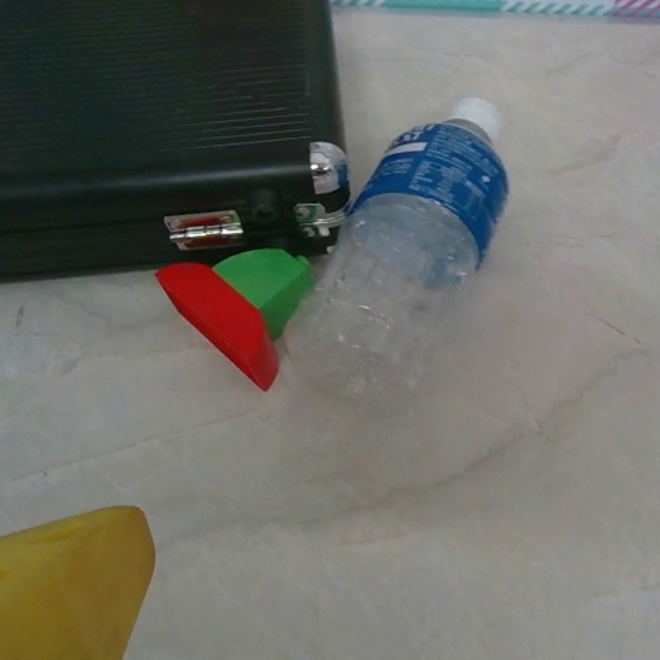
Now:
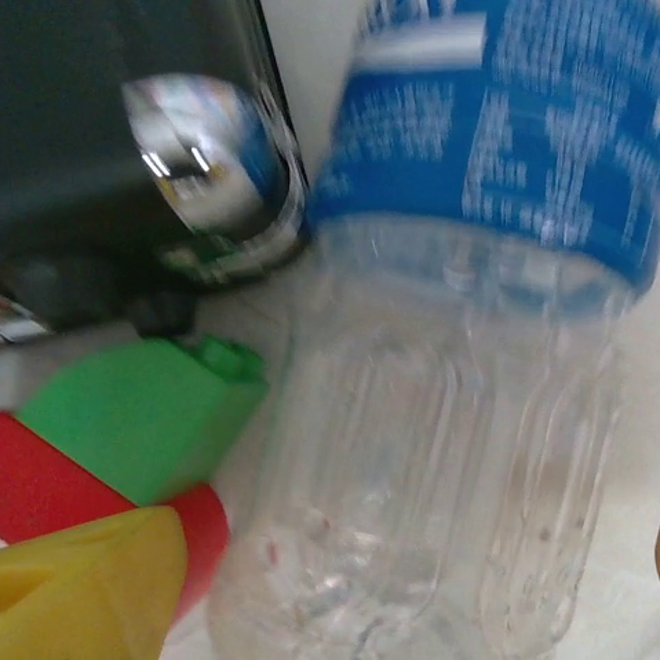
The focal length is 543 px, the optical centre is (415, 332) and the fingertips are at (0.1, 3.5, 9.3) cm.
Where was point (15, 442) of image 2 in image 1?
[211, 280]
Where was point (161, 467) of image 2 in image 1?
[272, 296]
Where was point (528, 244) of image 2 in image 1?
[429, 201]
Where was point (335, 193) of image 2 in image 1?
[367, 191]
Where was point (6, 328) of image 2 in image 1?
[227, 227]
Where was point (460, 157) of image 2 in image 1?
[411, 175]
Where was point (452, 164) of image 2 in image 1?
[408, 177]
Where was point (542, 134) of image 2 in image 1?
[439, 172]
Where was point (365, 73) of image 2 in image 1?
[386, 157]
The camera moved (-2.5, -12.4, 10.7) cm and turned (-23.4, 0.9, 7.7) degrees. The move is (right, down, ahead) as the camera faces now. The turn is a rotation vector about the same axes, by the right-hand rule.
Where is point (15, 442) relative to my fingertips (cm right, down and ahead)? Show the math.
In image 1: (211, 280)
Lens distortion: small
Without the rotation = (211, 280) rotated by (23.4, -0.9, -7.7) degrees = (153, 67)
Parallax in y = 67 - 442 = -375 px
Pixels from centre = 67 - 332 = -265 px
Depth = (focal length × move down - pixels from centre × move ahead) / parallax = (543 × (-12.4) - (-265) × 10.7) / (-375) = (-6733.2 - (-2835.5)) / (-375) = -3897.7 / (-375) = 10.4 cm
Right of the camera = (x - centre x) × depth / focal length = (15 - 415) × 10.4 / 543 = -7.7 cm
Down from the camera = (y - centre y) × depth / focal length = (442 - 332) × 10.4 / 543 = 2.1 cm
From the fingertips = (right, down, depth) - fingertips = (-7.7, 2.1, 10.4) - (0.1, 3.5, 9.3) = (-7.8, -1.4, 1.1) cm
Is that point where the fingertips would close? no
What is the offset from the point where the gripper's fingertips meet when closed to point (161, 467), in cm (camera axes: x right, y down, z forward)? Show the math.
In image 1: (272, 296)
Lens distortion: small
Without the rotation = (272, 296) rotated by (23.4, -0.9, -7.7) degrees = (226, 77)
Parallax in y = 77 - 467 = -390 px
Pixels from centre = 77 - 332 = -255 px
Depth = (focal length × move down - pixels from centre × move ahead) / parallax = (543 × (-12.4) - (-255) × 10.7) / (-390) = (-6733.2 - (-2728.5)) / (-390) = -4004.7 / (-390) = 10.3 cm
Right of the camera = (x - centre x) × depth / focal length = (161 - 415) × 10.3 / 543 = -4.8 cm
Down from the camera = (y - centre y) × depth / focal length = (467 - 332) × 10.3 / 543 = 2.6 cm
From the fingertips = (right, down, depth) - fingertips = (-4.8, 2.6, 10.3) - (0.1, 3.5, 9.3) = (-4.9, -0.9, 1.0) cm
Is that point where the fingertips would close? maybe
